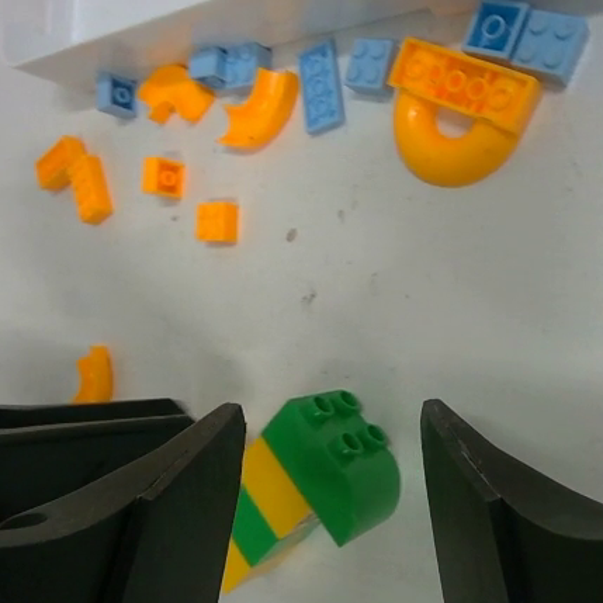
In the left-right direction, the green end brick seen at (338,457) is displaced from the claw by 1 millimetre to the right.
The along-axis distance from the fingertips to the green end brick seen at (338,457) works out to 5 millimetres.
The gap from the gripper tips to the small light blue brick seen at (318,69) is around 136 millimetres.
